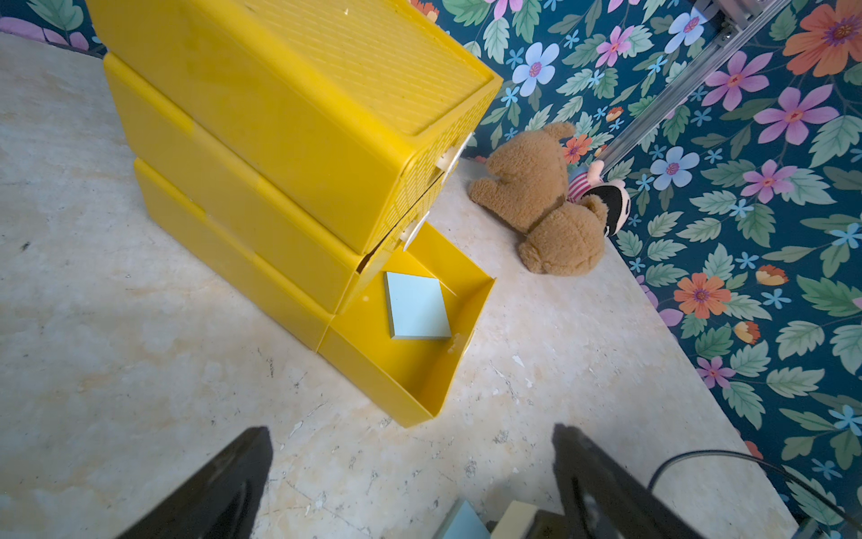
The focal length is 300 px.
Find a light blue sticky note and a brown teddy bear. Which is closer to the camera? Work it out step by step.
Light blue sticky note: pixel (414, 294), depth: about 36.8 cm
Brown teddy bear: pixel (564, 227), depth: about 46.6 cm
Compare the depths: 36.8 < 46.6
Closer: light blue sticky note
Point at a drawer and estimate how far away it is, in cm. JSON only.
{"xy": [348, 107], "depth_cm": 13.9}
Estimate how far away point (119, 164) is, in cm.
31.1
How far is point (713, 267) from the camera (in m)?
0.631
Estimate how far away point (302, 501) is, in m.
0.233
